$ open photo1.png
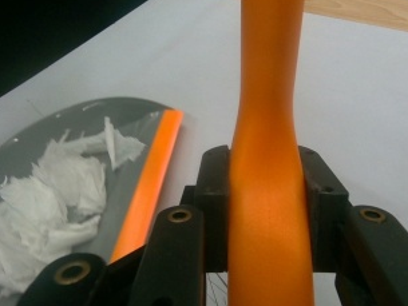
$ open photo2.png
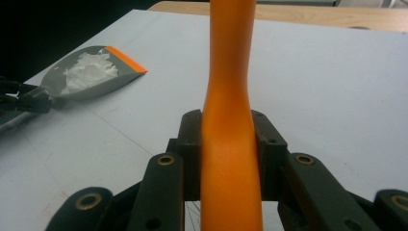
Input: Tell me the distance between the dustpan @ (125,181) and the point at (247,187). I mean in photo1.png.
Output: 19.6 cm
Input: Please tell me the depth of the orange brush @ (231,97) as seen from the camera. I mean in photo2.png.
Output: 9.6 cm
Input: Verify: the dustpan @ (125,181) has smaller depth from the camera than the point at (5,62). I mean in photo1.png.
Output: Yes
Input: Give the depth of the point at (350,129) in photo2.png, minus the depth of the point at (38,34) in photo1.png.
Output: -24.8 cm
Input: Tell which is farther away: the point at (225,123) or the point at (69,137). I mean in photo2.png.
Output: The point at (69,137)
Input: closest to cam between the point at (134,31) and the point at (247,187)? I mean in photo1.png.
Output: The point at (247,187)
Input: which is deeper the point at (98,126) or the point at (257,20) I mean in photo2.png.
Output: The point at (257,20)
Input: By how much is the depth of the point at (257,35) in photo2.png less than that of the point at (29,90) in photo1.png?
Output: 6.2 cm
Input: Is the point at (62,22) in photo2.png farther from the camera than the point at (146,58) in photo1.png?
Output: Yes
